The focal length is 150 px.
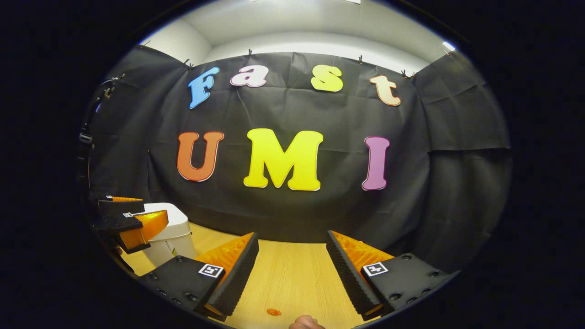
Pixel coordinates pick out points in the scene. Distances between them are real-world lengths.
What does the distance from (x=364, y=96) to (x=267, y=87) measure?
56.6 centimetres

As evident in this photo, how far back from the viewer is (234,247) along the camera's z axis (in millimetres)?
107

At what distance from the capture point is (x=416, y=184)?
0.647 metres

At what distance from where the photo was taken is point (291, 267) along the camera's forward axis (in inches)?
19.36

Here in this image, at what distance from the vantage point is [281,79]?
2.333 ft

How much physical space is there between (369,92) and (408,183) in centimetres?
65.9

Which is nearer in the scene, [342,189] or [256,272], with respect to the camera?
[256,272]

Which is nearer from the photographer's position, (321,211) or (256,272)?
(256,272)

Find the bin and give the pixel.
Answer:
(176,240)

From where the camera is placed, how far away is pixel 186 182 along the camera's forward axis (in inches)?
27.04

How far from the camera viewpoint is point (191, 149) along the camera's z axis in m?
0.687

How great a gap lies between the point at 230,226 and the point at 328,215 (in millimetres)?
539

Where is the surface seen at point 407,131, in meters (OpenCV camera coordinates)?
(0.669, -0.256, 0.641)

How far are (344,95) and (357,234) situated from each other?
897 millimetres

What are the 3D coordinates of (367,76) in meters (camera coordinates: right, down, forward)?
(0.492, -0.701, 0.692)

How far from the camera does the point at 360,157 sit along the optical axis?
0.658m

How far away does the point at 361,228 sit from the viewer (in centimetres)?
68.9
